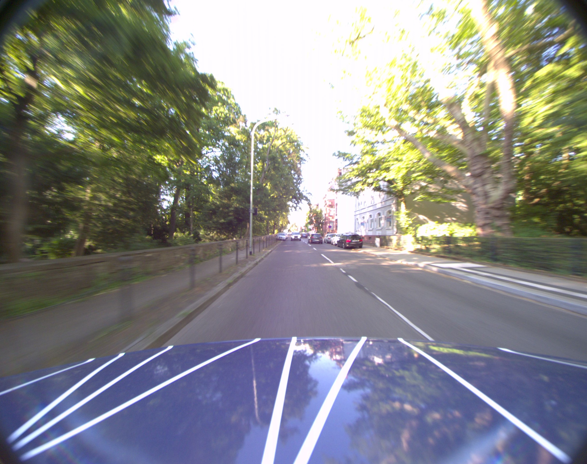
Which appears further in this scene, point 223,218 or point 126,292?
point 223,218

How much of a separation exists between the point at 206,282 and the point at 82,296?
269 centimetres

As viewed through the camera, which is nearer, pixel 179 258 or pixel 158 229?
pixel 179 258

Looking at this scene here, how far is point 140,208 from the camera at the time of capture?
17807 millimetres

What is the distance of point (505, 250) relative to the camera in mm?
8049

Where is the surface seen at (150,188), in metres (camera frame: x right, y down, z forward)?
(-11.94, -3.77, 17.11)

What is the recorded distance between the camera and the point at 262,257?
517 inches

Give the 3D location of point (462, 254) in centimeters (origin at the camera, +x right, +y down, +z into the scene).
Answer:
(875, 107, 1077)

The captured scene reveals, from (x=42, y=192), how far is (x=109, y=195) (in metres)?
7.46

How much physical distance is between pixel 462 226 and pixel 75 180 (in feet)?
85.1

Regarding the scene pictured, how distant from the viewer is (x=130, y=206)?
57.6 ft

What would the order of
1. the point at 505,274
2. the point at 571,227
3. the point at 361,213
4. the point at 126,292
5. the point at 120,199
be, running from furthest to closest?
the point at 361,213
the point at 571,227
the point at 120,199
the point at 505,274
the point at 126,292

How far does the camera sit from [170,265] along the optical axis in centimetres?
734

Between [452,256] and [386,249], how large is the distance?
280 inches

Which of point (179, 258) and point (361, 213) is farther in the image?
point (361, 213)

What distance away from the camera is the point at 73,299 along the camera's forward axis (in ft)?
13.8

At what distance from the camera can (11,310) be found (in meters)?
3.30

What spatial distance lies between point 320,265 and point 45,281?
865 centimetres

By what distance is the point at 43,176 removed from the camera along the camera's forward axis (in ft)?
29.6

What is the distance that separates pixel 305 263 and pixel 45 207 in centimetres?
1317

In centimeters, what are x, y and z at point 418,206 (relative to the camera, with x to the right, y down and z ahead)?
(1245, -283, 2076)

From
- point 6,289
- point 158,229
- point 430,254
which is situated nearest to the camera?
point 6,289

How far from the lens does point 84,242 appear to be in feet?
49.3
